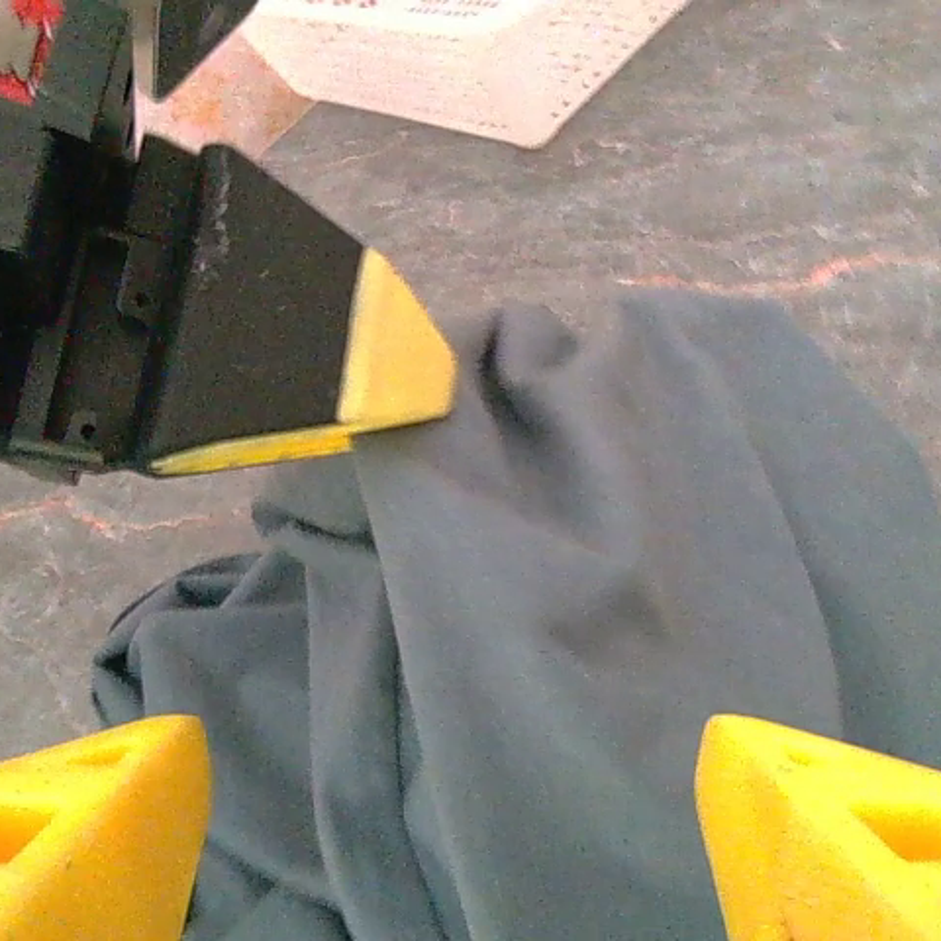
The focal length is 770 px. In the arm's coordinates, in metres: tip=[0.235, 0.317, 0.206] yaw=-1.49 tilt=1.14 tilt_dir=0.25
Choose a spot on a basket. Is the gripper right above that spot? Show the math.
Basket: at (502, 69)
Spot straight below the gripper: (664, 929)
Offset right in the picture ~ -0.008 m
Offset up in the picture ~ 0.401 m
Picture right, in the arm's axes = (cos(yaw), sin(yaw)) = (cos(-1.49), sin(-1.49)) = (0.081, -0.997)
Picture up, in the arm's axes = (-sin(yaw), cos(yaw)) = (0.997, 0.081)
Move = offset right * picture right + offset up * picture up = -0.008 * (0.081, -0.997) + 0.401 * (0.997, 0.081) = (0.399, 0.040) m
New position = tip + move = (0.235, 0.317) + (0.399, 0.040) = (0.634, 0.357) m
Distance to move = sqrt(0.399**2 + 0.040**2) = 0.401 m
Lined up (within 0.02 m)? 0.401 >= 0.02, so no
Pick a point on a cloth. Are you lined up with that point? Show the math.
Cloth: at (485, 636)
Spot straight below the gripper: (664, 929)
Offset right in the picture ~ -0.013 m
Offset up in the picture ~ 0.041 m
Picture right, in the arm's axes = (cos(yaw), sin(yaw)) = (cos(-1.49), sin(-1.49)) = (0.081, -0.997)
Picture up, in the arm's axes = (-sin(yaw), cos(yaw)) = (0.997, 0.081)
Move = offset right * picture right + offset up * picture up = -0.013 * (0.081, -0.997) + 0.041 * (0.997, 0.081) = (0.040, 0.016) m
New position = tip + move = (0.235, 0.317) + (0.040, 0.016) = (0.275, 0.333) m
Distance to move = sqrt(0.040**2 + 0.016**2) = 0.043 m
Lined up (within 0.02 m)? 0.043 >= 0.02, so no
